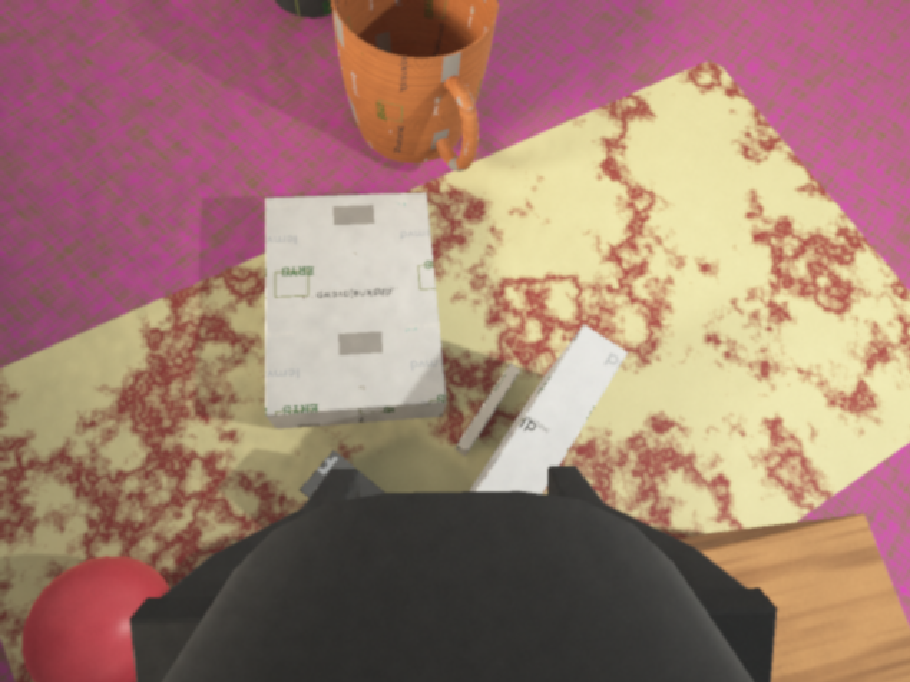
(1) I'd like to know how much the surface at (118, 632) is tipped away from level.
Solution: 35 deg
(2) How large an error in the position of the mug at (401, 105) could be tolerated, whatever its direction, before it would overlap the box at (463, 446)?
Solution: 132mm
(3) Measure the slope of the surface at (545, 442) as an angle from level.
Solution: 0 deg
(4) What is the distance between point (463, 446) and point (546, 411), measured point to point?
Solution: 83mm
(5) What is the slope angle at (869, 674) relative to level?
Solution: 0 deg
